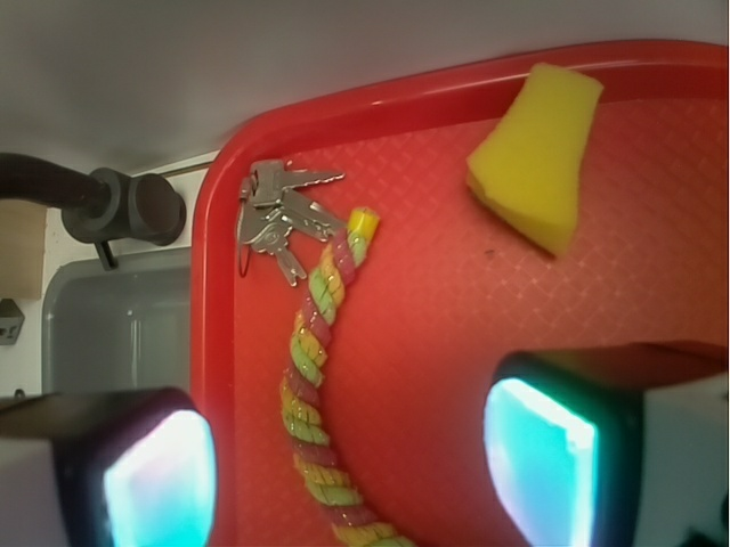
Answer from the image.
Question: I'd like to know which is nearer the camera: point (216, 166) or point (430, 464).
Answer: Point (430, 464).

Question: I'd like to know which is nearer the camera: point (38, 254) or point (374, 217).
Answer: Point (374, 217).

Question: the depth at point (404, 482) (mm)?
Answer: 150 millimetres.

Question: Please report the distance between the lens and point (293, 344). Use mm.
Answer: 162 millimetres.

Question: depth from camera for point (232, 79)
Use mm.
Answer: 151 millimetres.

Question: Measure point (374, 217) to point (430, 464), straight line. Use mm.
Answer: 103 millimetres.

